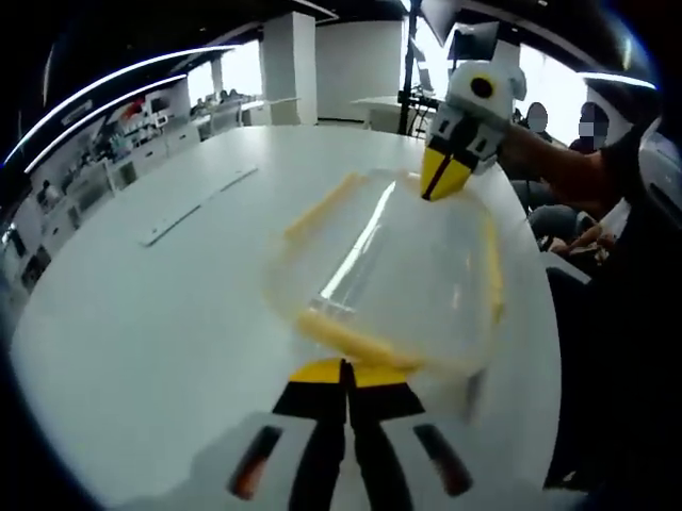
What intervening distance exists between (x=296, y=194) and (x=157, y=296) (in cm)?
21.6

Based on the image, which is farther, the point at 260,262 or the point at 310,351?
the point at 260,262

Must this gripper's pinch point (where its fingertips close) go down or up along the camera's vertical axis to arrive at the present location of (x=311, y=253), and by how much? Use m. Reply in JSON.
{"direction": "up", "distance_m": 0.052}

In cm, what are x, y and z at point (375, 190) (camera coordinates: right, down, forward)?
(4.2, -8.9, 29.6)

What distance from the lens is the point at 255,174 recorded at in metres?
0.331

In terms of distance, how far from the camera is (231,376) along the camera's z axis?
5.25 inches

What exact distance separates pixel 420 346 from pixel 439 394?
0.042 meters

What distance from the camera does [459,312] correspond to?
6.85 inches

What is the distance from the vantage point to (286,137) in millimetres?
452

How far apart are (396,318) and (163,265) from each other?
25.9cm

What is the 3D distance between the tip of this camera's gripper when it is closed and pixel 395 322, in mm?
60

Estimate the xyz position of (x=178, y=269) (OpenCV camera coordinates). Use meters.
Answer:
(-0.183, 0.016, 0.197)

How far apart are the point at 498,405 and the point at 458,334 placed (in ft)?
0.242

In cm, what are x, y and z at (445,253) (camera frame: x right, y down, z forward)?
(10.6, -0.1, 22.0)

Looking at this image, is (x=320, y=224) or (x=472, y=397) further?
(x=320, y=224)

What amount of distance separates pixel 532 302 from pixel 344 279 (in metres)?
0.206

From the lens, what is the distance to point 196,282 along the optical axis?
18.8 cm

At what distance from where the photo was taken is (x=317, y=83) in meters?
3.793

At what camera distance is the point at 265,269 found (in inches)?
7.93

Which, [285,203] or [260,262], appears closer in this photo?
[260,262]

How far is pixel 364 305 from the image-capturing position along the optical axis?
0.179 meters

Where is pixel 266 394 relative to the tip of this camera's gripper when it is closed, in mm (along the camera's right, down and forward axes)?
(-52, 47, 4)

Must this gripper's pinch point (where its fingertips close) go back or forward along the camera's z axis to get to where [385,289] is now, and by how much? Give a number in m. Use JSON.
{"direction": "forward", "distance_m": 0.066}

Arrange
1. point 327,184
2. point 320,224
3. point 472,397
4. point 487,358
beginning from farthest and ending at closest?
point 327,184, point 320,224, point 487,358, point 472,397

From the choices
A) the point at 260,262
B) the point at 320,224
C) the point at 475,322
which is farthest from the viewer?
the point at 320,224

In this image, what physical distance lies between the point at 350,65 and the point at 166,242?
4.915 m

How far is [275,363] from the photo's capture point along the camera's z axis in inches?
5.68
